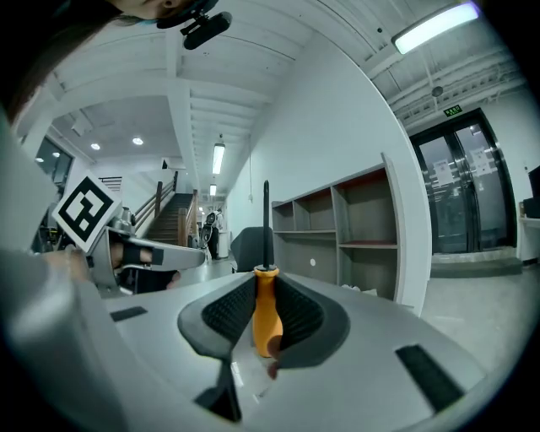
**Question:** Please give distance of the screwdriver at pixel 265,316 from the spot at pixel 337,224. (Unit: centimeters)
**Answer:** 52.2 centimetres

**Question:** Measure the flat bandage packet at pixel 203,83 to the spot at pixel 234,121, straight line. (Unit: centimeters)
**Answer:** The camera can't see the flat bandage packet from here.

